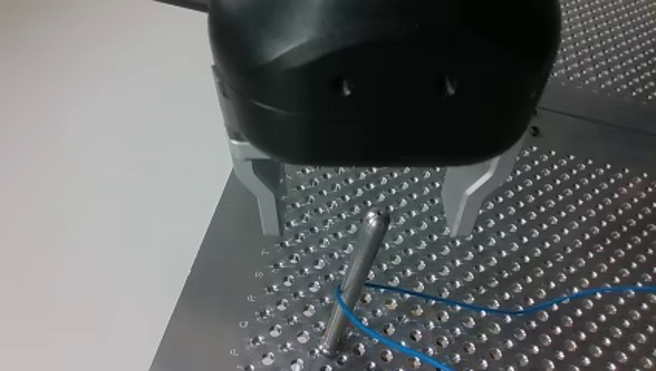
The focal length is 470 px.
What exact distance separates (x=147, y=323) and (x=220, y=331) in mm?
49

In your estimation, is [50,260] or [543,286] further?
[543,286]

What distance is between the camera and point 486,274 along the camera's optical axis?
38.6cm

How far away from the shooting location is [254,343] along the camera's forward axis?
0.32 metres

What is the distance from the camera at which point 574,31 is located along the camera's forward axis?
642 mm

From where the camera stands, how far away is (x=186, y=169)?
407mm

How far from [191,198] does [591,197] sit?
1.231 ft

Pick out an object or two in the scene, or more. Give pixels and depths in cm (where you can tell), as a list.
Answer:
- cable [472, 306]
- upright post [355, 282]: 24.7 cm

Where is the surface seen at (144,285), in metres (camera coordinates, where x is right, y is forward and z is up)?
(-0.136, 0.339, -0.061)

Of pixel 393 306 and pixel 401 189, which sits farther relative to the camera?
pixel 401 189

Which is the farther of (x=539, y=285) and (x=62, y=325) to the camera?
(x=539, y=285)

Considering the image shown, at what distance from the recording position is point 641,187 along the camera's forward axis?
1.565 ft

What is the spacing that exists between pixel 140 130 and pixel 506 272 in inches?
13.49

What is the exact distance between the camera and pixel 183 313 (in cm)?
32.9

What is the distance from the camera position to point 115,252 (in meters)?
0.35

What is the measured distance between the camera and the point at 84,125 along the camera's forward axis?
16.49 inches

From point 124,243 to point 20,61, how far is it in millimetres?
244

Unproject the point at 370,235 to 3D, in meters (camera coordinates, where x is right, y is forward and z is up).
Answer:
(0.017, 0.212, -0.016)
